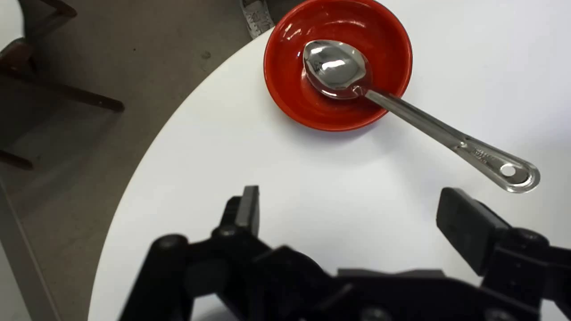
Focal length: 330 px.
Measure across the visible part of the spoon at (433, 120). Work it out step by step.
True size ≈ 26.3 cm
Endpoints: (303, 52), (539, 176)
Size in pixels = √((539 - 303)² + (176 - 52)²) = 267 px
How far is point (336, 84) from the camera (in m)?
0.385
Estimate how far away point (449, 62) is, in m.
0.410
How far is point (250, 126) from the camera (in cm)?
43.6
